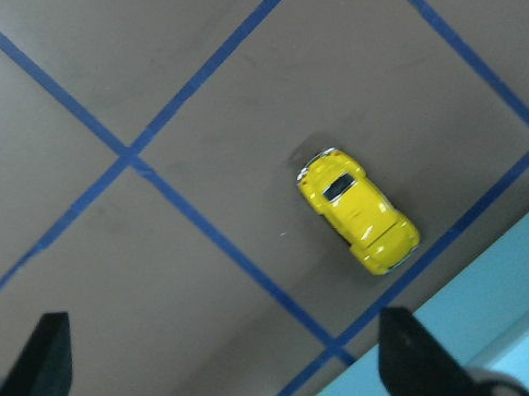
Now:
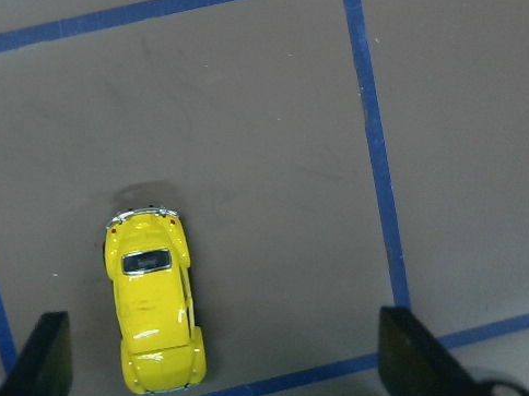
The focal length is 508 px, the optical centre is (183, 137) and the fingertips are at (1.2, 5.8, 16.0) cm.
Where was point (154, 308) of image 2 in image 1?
[363, 211]
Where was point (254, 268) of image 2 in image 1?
[406, 150]
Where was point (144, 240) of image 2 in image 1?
[328, 176]
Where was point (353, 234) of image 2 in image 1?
[457, 87]
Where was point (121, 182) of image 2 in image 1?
[288, 151]
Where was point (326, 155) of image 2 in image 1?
[407, 50]
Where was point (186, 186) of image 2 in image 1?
[330, 127]
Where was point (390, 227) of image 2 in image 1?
[480, 67]
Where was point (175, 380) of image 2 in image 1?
[402, 250]
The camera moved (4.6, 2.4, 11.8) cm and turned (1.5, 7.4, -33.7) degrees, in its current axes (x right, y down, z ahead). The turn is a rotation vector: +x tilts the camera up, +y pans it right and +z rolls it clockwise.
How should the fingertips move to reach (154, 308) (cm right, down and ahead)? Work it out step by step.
In image 1: (363, 211)
Lens distortion: small
Corrected for the turn = (363, 211) rotated by (-1.5, -7.4, 33.7) degrees = (224, 289)
Shift in x = 224 - 154 = 70 px
Pixels from centre = 224 - 183 = 41 px
Depth = (focal length · move right - pixels from centre · move ahead) / shift = (508 · 4.6 - 41 · 11.8) / 70 = (2336.8 - 483.8) / 70 = 1853 / 70 = 26.5 cm
Right of the camera = (x - centre x) · depth / focal length = (154 - 183) · 26.5 / 508 = -1.5 cm
Down from the camera = (y - centre y) · depth / focal length = (308 - 137) · 26.5 / 508 = 8.9 cm
Offset = (right, down, depth) - fingertips = (-1.5, 8.9, 26.5) - (1.2, 5.8, 16.0) = (-2.7, 3.1, 10.5) cm
Between the fingers? no
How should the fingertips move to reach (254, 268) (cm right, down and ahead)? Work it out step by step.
In image 1: (406, 150)
Lens distortion: small
Corrected for the turn = (406, 150) rotated by (-1.5, -7.4, 33.7) degrees = (290, 260)
Shift in x = 290 - 254 = 36 px
Pixels from centre = 290 - 183 = 107 px
Depth = (focal length · move right - pixels from centre · move ahead) / shift = (508 · 4.6 - 107 · 11.8) / 36 = (2336.8 - 1262.6) / 36 = 1074.2 / 36 = 29.8 cm
Right of the camera = (x - centre x) · depth / focal length = (254 - 183) · 29.8 / 508 = 4.2 cm
Down from the camera = (y - centre y) · depth / focal length = (268 - 137) · 29.8 / 508 = 7.7 cm
Offset = (right, down, depth) - fingertips = (4.2, 7.7, 29.8) - (1.2, 5.8, 16.0) = (3.0, 1.9, 13.8) cm
Between the fingers? no
